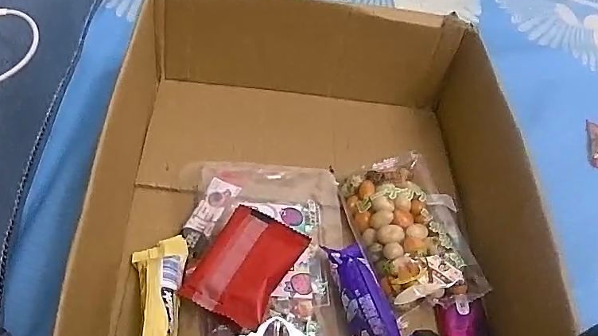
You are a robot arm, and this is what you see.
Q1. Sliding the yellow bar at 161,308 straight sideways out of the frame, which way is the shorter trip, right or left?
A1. Left

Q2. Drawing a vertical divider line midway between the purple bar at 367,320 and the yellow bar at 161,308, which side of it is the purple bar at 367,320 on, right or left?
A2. Right

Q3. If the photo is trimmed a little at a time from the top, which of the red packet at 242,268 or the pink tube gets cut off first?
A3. The red packet

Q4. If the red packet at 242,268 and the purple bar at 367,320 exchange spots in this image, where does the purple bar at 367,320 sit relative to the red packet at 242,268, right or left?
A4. Left

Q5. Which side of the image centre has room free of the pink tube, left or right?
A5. Left

